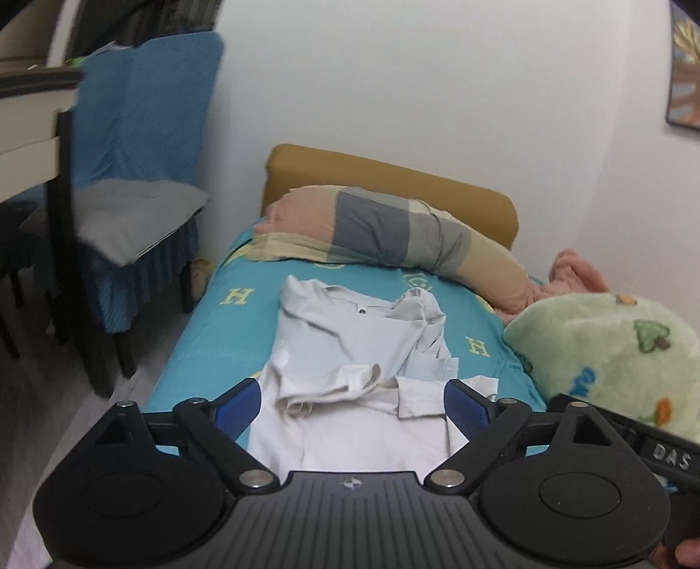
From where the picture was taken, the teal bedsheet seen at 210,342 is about 0.396m away.
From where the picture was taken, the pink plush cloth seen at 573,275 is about 0.778m away.
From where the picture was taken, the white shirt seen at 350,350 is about 0.379m away.
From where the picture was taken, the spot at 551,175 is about 0.990m away.
